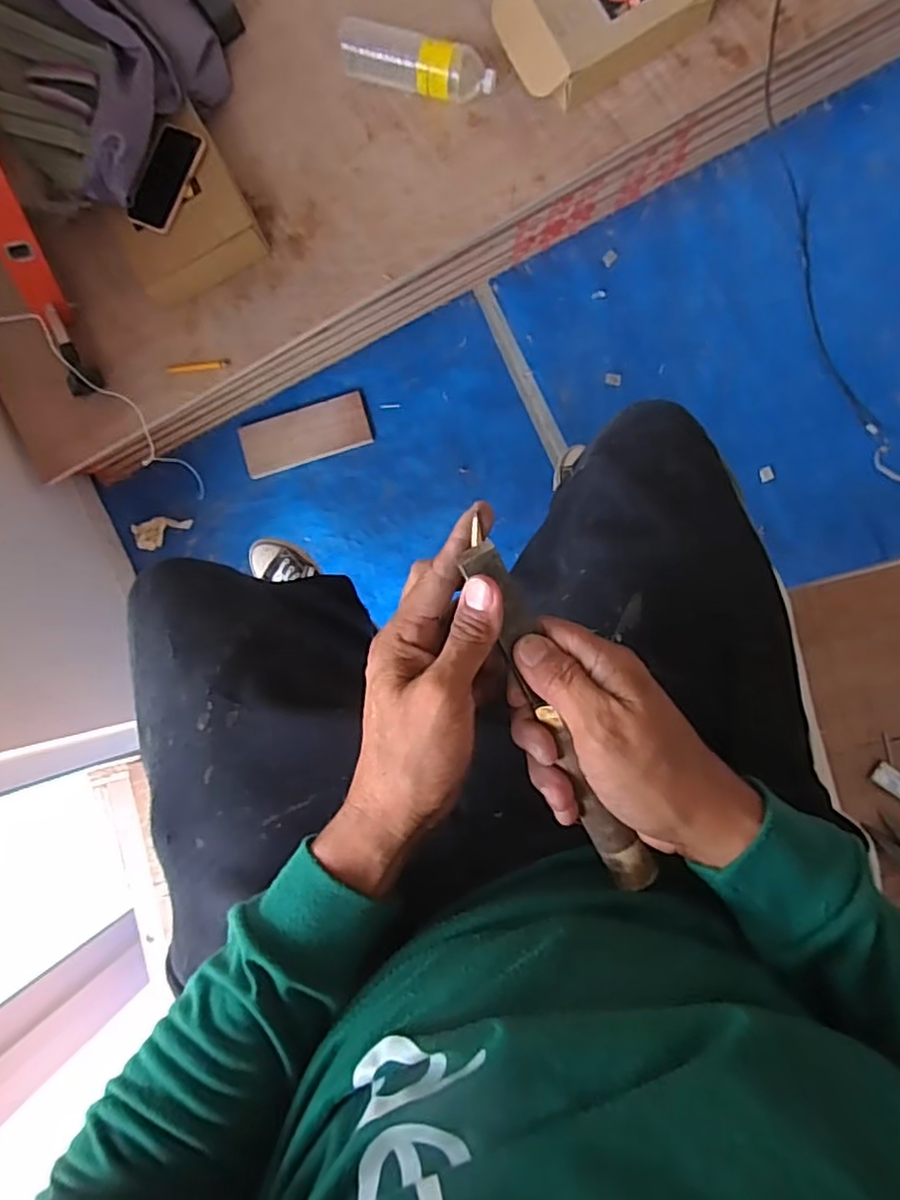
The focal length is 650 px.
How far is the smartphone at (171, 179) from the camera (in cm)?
100.3
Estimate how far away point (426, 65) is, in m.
1.008
